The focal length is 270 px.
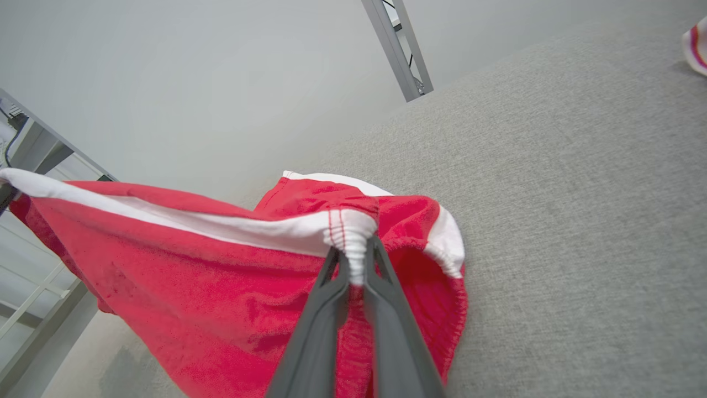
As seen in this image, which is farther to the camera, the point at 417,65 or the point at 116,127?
the point at 116,127

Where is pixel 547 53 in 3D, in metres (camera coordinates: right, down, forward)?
(0.200, -0.170, 0.271)

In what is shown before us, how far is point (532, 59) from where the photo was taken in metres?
0.278

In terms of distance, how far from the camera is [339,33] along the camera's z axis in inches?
22.37

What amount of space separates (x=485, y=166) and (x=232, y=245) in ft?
0.583

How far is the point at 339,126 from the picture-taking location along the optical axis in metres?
0.707

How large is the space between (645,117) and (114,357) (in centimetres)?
53.5

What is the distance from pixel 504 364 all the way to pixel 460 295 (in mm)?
35

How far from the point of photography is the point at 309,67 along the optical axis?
0.619 m

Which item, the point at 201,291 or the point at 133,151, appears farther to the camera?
the point at 133,151

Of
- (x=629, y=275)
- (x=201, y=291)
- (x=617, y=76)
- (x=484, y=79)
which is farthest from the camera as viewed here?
(x=484, y=79)

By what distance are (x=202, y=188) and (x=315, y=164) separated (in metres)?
0.701

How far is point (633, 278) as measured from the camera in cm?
11.3

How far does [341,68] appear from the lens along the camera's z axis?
613mm

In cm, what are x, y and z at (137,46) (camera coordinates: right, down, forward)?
(-51.0, -41.0, 61.8)

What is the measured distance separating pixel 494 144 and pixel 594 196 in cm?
8.3

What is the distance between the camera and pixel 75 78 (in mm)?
676

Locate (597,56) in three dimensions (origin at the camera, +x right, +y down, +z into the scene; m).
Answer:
(0.210, -0.140, 0.222)

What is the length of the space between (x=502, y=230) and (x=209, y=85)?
75.9cm

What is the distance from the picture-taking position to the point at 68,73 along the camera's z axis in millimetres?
670

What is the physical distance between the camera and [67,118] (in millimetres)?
756

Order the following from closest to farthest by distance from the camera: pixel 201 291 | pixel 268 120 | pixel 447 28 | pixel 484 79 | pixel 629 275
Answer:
pixel 629 275 < pixel 201 291 < pixel 484 79 < pixel 447 28 < pixel 268 120

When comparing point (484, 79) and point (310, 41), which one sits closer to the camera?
point (484, 79)
